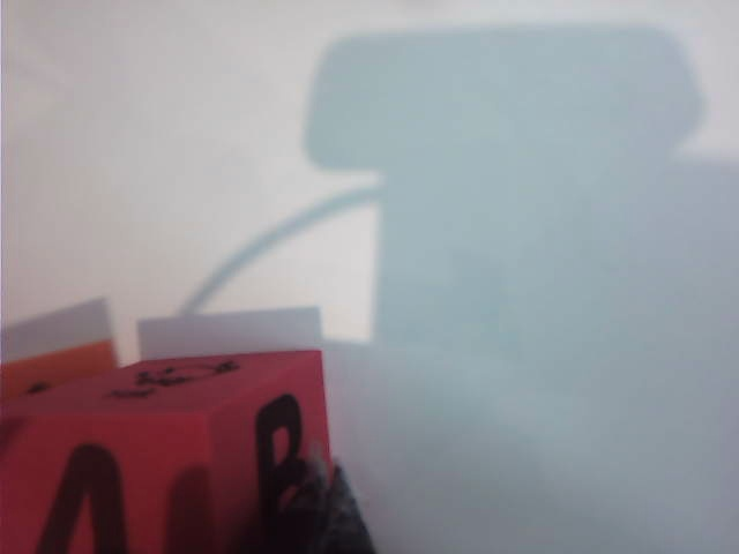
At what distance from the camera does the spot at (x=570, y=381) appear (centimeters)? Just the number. 11
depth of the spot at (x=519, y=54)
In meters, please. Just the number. 0.11
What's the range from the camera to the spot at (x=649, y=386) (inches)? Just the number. 4
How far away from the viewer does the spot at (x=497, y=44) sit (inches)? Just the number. 4
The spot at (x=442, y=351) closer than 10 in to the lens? Yes.
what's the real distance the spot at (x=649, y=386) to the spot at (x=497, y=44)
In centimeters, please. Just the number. 8
